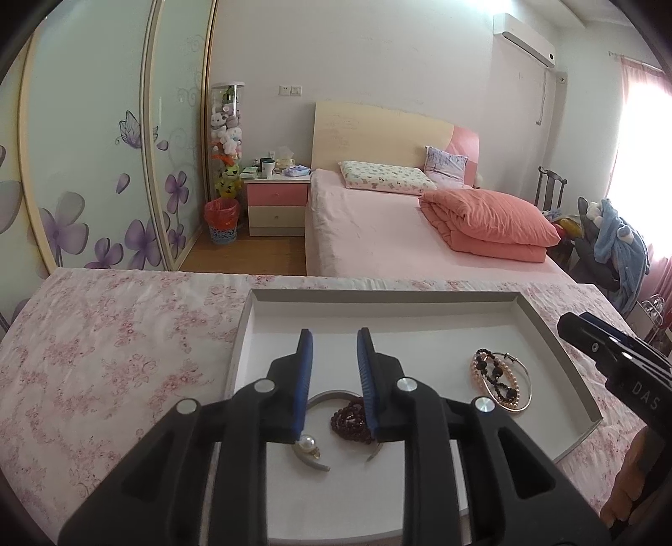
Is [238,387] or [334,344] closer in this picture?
[238,387]

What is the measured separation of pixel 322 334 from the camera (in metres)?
0.240

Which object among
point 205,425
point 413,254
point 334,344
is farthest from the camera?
point 413,254

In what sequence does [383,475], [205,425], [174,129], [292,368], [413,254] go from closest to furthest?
[205,425] < [292,368] < [383,475] < [413,254] < [174,129]

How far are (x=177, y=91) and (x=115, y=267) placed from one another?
44.94 inches

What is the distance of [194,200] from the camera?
170.1cm

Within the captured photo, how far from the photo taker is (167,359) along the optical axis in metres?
0.191

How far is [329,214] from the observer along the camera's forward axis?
1.249m

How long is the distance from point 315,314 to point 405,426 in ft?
0.624

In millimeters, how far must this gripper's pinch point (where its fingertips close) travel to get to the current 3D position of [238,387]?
92

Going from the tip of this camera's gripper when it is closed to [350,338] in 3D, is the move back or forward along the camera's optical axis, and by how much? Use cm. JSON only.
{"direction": "forward", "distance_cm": 10.8}

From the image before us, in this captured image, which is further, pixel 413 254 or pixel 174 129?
pixel 174 129

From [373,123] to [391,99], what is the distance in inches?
11.27

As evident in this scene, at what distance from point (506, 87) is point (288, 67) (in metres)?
2.060

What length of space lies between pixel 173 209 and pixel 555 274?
2.269 meters

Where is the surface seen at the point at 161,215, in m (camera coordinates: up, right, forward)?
(0.334, -0.987, 1.199)

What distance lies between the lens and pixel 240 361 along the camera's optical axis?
181 mm

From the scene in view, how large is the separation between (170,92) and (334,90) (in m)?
1.208

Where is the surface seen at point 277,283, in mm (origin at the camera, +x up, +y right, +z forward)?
(-11, -68, 300)

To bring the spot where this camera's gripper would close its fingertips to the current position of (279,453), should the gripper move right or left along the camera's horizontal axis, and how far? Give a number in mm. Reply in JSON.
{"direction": "left", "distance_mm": 38}

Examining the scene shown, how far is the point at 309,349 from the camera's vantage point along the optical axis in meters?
0.103

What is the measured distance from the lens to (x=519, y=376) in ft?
0.666

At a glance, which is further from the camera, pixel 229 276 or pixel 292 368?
pixel 229 276

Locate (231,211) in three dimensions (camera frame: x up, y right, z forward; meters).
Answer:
(0.436, -0.717, 1.650)

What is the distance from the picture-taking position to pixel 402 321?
26.0 cm

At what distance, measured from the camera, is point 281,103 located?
1650mm

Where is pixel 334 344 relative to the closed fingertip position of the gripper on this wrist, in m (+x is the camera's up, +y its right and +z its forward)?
(-0.030, -0.001, 0.101)
